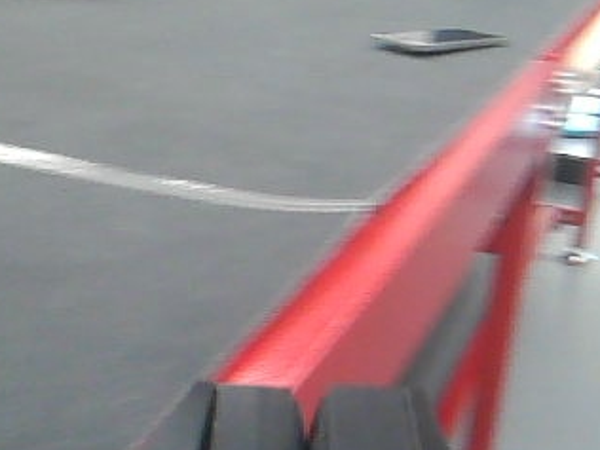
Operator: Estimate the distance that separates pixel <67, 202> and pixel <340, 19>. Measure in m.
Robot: 0.718 m
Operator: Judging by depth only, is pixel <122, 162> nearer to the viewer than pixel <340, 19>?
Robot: yes
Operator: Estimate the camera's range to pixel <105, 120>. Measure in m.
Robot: 0.762 m
